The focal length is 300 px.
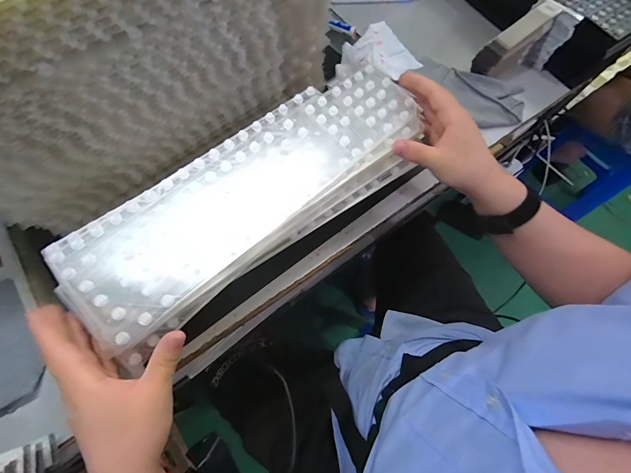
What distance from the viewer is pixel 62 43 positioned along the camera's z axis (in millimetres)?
223

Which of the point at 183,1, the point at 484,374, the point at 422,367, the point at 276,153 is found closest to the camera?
the point at 183,1

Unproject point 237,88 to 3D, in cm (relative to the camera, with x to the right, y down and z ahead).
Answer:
(-9.1, -17.4, 35.6)

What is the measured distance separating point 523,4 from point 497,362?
616 mm

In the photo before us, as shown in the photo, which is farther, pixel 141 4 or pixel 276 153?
pixel 276 153

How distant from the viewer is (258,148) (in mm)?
330

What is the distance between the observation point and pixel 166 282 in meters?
0.276

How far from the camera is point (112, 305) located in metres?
0.267

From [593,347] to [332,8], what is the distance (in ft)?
2.079

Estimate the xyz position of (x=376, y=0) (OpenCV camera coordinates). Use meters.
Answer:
(0.116, -0.445, 0.573)

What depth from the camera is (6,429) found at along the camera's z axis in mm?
321

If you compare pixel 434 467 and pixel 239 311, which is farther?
pixel 239 311

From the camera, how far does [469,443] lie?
219 millimetres

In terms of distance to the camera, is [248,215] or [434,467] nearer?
[434,467]

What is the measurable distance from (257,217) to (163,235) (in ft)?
0.294

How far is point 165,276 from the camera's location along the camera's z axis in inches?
10.95

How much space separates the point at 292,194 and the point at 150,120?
161 millimetres

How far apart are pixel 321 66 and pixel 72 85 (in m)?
0.321

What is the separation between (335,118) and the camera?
0.348 m

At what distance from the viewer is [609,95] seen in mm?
933

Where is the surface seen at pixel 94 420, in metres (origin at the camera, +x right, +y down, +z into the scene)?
(-0.165, 0.137, 0.227)

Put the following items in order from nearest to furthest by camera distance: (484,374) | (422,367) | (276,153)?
1. (484,374)
2. (276,153)
3. (422,367)

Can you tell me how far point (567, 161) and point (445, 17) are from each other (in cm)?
120.9
